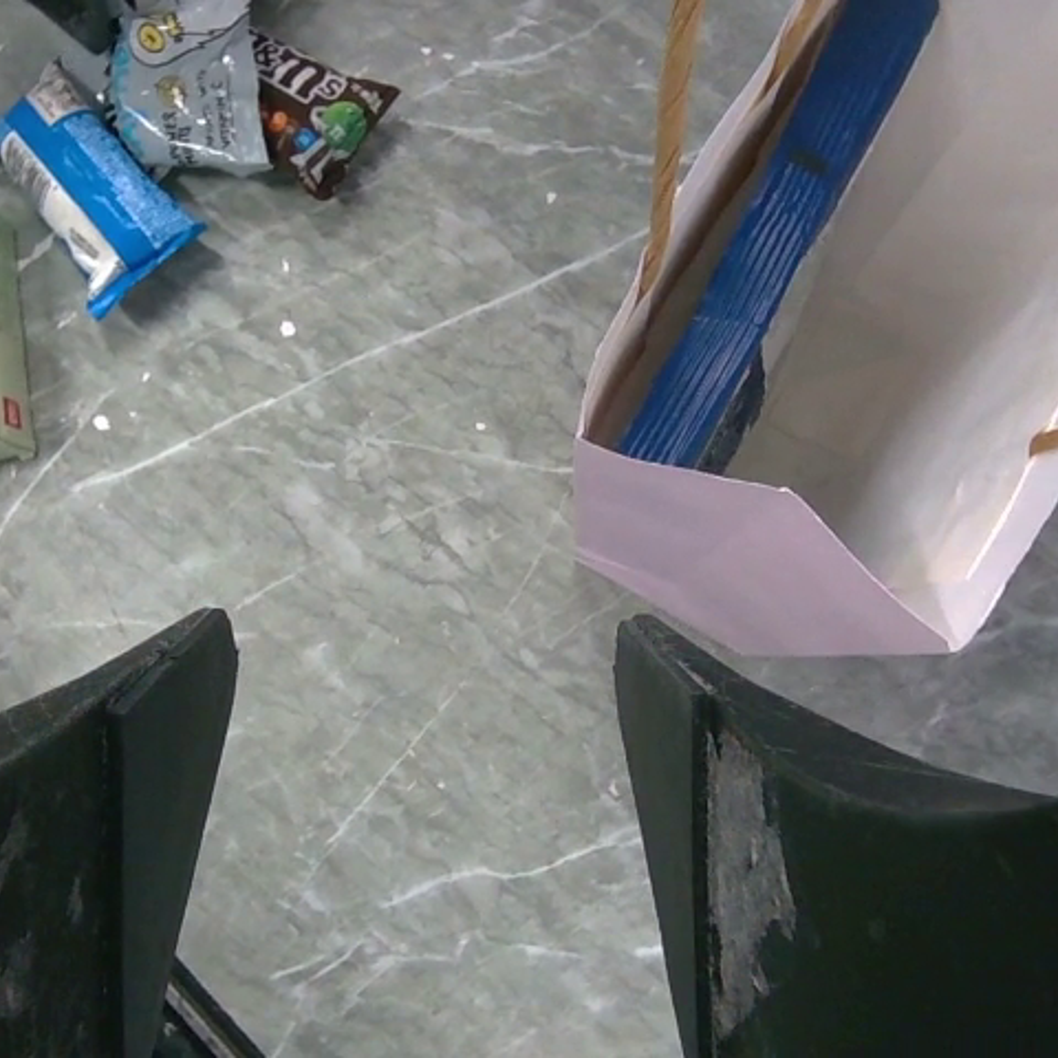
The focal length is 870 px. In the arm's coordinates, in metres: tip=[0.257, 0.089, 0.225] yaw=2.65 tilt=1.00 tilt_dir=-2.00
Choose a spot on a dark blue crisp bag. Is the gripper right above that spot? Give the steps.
Dark blue crisp bag: pixel (783, 265)
Where the gripper would land: (501, 624)
Error right in the image ≈ 0.071 m
Error up in the image ≈ 0.078 m
Image right, in the arm's axes = (cos(yaw), sin(yaw)) = (cos(2.65), sin(2.65)) = (-0.882, 0.472)
Image up, in the arm's axes = (-sin(yaw), cos(yaw)) = (-0.472, -0.882)
Move = error right * image right + error up * image up = 0.071 * (-0.882, 0.472) + 0.078 * (-0.472, -0.882) = (-0.099, -0.035) m
Target = tip + move = (0.257, 0.089) + (-0.099, -0.035) = (0.158, 0.054) m
Distance to move = sqrt((-0.099)^2 + (-0.035)^2) = 0.105 m
Lined up (within 0.02 m)? 0.105 >= 0.02, so no
